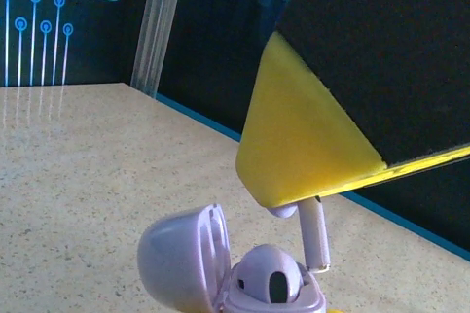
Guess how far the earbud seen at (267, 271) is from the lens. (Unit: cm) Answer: The camera is 7.0 cm from the earbud seen at (267, 271).
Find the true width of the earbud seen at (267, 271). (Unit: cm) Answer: Best guess: 1.2 cm.
